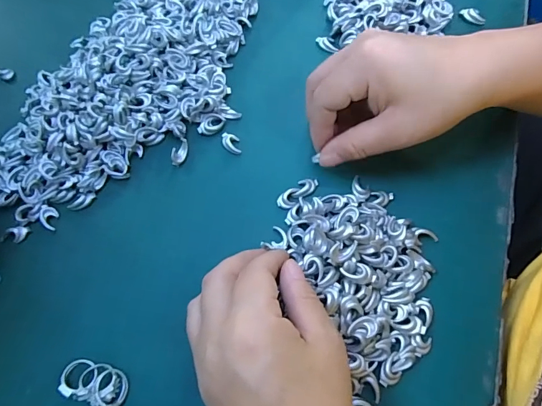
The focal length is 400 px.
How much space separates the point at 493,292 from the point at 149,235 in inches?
9.26

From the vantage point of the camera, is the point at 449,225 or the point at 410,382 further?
the point at 449,225

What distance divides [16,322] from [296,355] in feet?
0.67

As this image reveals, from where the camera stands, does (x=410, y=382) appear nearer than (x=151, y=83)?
Yes

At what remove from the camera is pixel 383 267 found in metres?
0.25

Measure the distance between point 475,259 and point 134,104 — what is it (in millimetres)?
275

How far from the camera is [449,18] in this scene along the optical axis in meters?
0.33

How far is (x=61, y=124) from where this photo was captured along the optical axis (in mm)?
307

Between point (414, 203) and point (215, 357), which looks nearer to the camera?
point (215, 357)

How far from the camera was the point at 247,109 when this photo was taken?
321mm

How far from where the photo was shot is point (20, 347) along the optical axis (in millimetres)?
263

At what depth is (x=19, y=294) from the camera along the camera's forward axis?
27.5 centimetres

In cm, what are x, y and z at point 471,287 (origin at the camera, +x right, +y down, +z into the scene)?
(12.9, 5.4, 25.4)

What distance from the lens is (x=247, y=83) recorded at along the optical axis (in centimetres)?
33.2

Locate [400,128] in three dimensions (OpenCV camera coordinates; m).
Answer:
(0.078, -0.045, 0.240)

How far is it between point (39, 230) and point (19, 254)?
0.069ft

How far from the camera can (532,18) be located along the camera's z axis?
1.03 meters

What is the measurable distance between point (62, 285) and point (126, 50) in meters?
0.19

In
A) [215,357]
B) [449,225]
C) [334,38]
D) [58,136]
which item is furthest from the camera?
[334,38]

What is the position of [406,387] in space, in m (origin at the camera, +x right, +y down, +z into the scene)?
(0.080, 0.109, 0.235)

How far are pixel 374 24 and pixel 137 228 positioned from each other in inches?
9.61

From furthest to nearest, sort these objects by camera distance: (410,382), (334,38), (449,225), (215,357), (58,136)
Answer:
(334,38), (58,136), (449,225), (410,382), (215,357)

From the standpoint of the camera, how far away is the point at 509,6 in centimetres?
33.7
